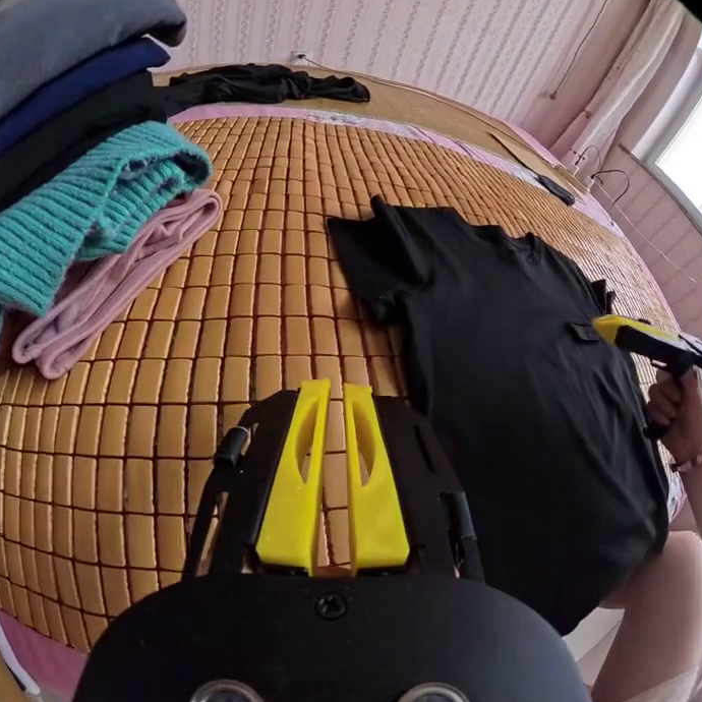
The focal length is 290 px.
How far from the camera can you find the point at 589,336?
0.37 m

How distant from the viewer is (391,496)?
0.07m

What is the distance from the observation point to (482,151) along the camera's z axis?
2.460 ft

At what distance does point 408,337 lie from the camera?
277 millimetres

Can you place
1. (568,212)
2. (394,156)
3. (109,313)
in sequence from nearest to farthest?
(109,313) < (394,156) < (568,212)

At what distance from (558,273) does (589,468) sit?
35.8 centimetres

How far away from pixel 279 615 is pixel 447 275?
368 mm

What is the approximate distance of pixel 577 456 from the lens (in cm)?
25.8

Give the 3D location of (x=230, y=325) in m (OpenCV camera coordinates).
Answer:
(-0.109, -0.025, 0.245)

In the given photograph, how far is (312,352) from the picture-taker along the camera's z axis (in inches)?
9.87

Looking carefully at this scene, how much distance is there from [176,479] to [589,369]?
1.692ft

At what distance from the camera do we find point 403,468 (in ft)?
0.26

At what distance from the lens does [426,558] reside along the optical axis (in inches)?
2.13

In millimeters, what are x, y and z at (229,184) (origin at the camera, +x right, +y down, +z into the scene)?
(-171, -243, 355)

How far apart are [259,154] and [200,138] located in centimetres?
15.7

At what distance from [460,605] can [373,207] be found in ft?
1.39

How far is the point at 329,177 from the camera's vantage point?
1.352ft

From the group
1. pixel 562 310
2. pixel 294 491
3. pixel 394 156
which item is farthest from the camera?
pixel 394 156

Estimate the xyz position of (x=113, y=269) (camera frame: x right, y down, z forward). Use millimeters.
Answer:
(-234, -88, 221)

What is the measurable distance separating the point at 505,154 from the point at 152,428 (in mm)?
1243

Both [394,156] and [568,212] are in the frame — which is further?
[568,212]

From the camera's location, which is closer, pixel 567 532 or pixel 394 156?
pixel 567 532

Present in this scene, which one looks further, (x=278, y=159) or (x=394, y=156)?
(x=394, y=156)
